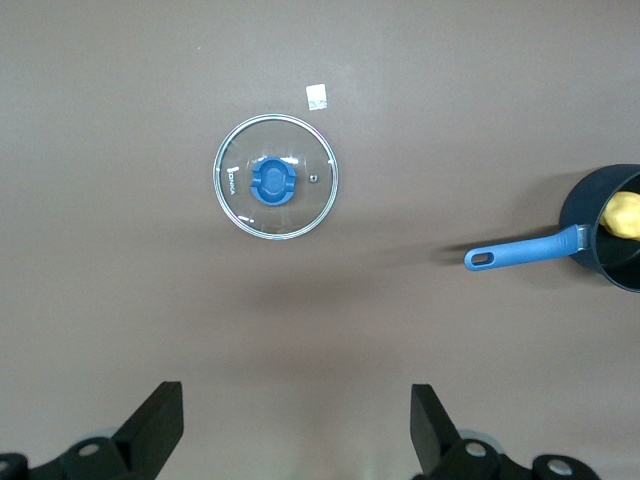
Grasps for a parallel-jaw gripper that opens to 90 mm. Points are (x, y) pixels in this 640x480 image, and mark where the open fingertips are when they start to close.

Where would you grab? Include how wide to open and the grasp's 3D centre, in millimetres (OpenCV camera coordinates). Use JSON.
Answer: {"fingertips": [[253, 157], [295, 201]], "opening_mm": 81, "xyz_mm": [-65, -88, 524]}

